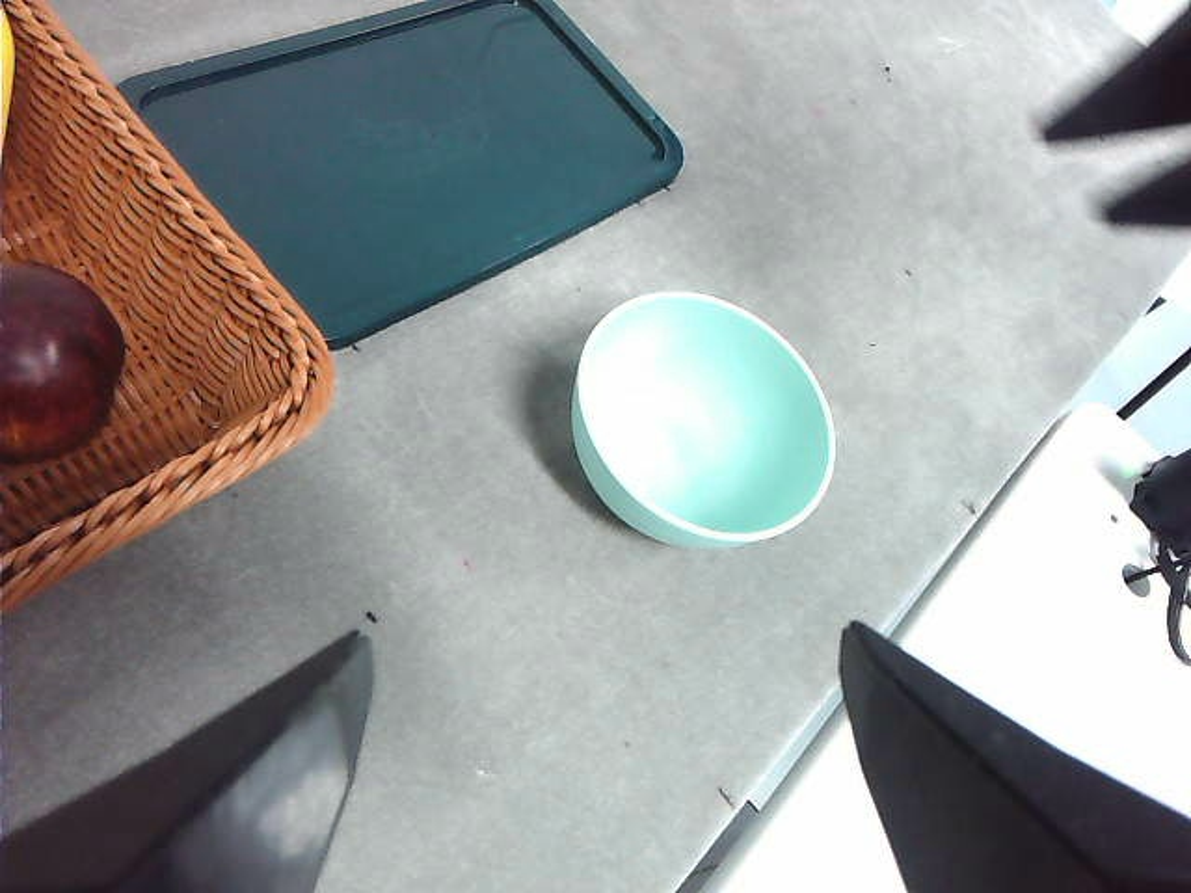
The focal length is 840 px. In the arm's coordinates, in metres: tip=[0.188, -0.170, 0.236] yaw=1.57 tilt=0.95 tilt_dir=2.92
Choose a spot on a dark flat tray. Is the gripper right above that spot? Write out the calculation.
Dark flat tray: at (401, 157)
Where the gripper would land: (434, 846)
Gap right in the picture ≈ -0.052 m
Gap up in the picture ≈ 0.315 m
Picture right, in the arm's axes = (cos(yaw), sin(yaw)) = (cos(1.57), sin(1.57)) = (0.001, 1.000)
Picture up, in the arm's axes = (-sin(yaw), cos(yaw)) = (-1.000, 0.001)
Move = gap right · picture right + gap up · picture up = -0.052 · (0.001, 1.000) + 0.315 · (-1.000, 0.001) = (-0.315, -0.052) m
New position = tip + move = (0.188, -0.170) + (-0.315, -0.052) = (-0.127, -0.222) m
Length of the move = √((-0.315)² + (-0.052)²) = 0.319 m
Lined up (within 0.02 m)? 0.319 ≥ 0.02, so no
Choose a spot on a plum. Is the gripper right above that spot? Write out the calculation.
Plum: at (54, 363)
Where the gripper would land: (434, 846)
Gap right in the picture ≈ -0.141 m
Gap up in the picture ≈ 0.127 m
Picture right, in the arm's axes = (cos(yaw), sin(yaw)) = (cos(1.57), sin(1.57)) = (0.001, 1.000)
Picture up, in the arm's axes = (-sin(yaw), cos(yaw)) = (-1.000, 0.001)
Move = gap right · picture right + gap up · picture up = -0.141 · (0.001, 1.000) + 0.127 · (-1.000, 0.001) = (-0.127, -0.141) m
New position = tip + move = (0.188, -0.170) + (-0.127, -0.141) = (0.061, -0.311) m
Length of the move = √((-0.127)² + (-0.141)²) = 0.190 m
Lined up (within 0.02 m)? 0.190 ≥ 0.02, so no
